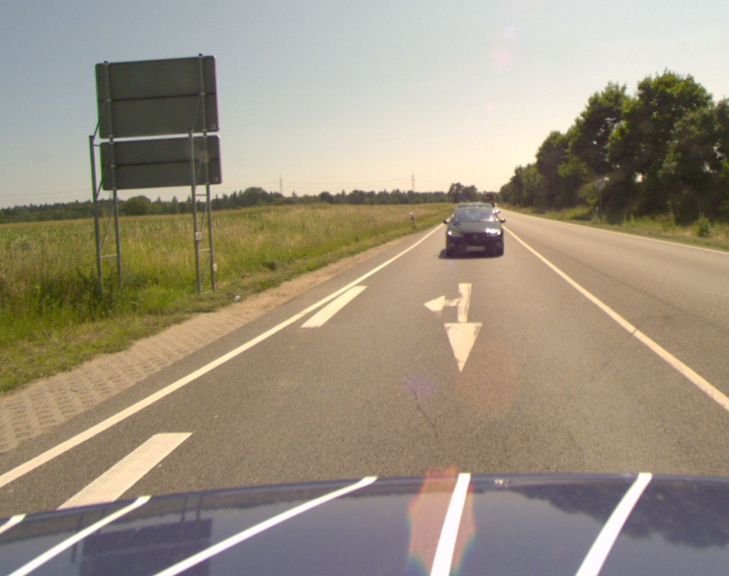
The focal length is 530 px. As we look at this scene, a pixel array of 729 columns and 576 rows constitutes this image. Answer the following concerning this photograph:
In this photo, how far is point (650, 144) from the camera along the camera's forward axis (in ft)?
104

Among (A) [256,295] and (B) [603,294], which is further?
(A) [256,295]

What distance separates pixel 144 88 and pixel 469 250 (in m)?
8.35

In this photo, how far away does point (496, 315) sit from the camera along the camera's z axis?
7.75 meters

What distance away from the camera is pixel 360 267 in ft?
47.3

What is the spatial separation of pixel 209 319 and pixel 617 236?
17898 mm

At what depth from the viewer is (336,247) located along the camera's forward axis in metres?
21.7

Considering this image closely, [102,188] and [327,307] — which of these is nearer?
[327,307]

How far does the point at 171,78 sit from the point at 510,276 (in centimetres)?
774

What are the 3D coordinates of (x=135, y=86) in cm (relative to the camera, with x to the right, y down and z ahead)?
(-410, -376, 1041)

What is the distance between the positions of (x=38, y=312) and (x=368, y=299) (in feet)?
15.4

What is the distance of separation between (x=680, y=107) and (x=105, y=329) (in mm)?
38013

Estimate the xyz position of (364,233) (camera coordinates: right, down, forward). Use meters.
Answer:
(0.18, -2.64, 25.83)

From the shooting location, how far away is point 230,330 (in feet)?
26.1

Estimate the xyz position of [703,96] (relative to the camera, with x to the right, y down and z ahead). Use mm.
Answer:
(22441, -12448, 30532)

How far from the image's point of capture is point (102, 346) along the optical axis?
24.9 feet

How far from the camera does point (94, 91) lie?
1069 cm

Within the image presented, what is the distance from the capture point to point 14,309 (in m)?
8.34

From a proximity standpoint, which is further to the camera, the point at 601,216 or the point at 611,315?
the point at 601,216

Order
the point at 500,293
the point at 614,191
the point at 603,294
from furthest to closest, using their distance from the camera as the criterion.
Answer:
1. the point at 614,191
2. the point at 500,293
3. the point at 603,294

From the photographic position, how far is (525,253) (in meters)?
15.9

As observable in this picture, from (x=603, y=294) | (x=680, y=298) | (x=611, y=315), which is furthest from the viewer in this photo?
(x=603, y=294)

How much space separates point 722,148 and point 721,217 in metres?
5.04
